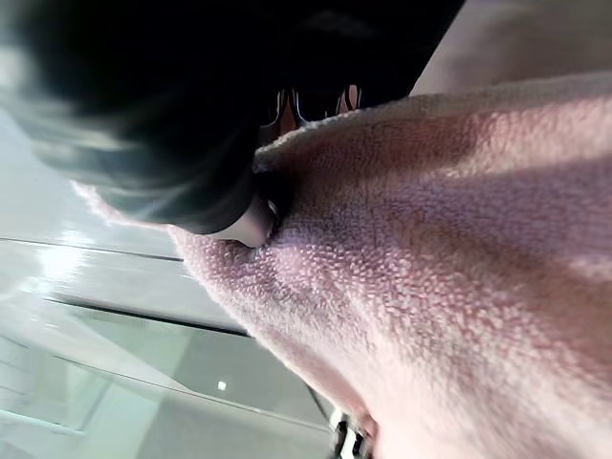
(1) Who's farther from the camera here, the surface at (x=378, y=405) or the surface at (x=449, y=176)?
Solution: the surface at (x=378, y=405)
(2) How far is the surface at (x=528, y=62) from me, looking through this camera?
Solution: ~6.4 inches
(3) depth from camera for the surface at (x=558, y=290)
Solution: ~3.5 inches
(4) The surface at (x=553, y=174) is how far from the camera?
Solution: ~3.4 inches
(5) What's the as-the-crow-flies distance from the surface at (x=593, y=402) to the surface at (x=558, y=290)?
Solution: ~1.3 inches
(6) how far away is the surface at (x=186, y=211) from the camera in this shot
Solution: ~3.4 inches
(7) What depth does the camera see the surface at (x=593, y=402) at?
Solution: ~3.3 inches
(8) Tell me the distance between the surface at (x=186, y=211) and the surface at (x=378, y=405).
Solution: ~4.6 inches
